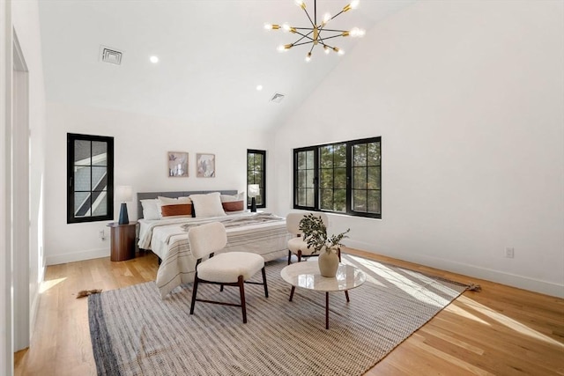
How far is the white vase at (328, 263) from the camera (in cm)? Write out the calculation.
Edges: (328, 248), (328, 277)
True span ≈ 25.3 cm
Apparent span = 277 - 248 = 29 px
Focal length ≈ 280 px
Distance = focal length * true span / apparent span = 280 * 25.3 / 29 = 244.3 cm
